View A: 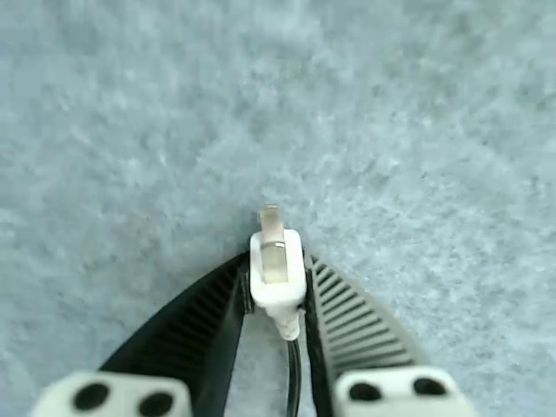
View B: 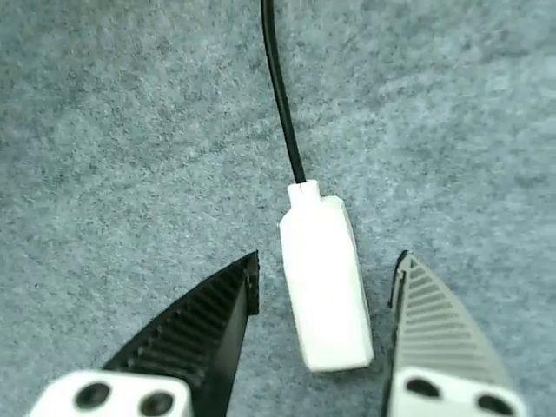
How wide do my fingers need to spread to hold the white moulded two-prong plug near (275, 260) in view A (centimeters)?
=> 1.5
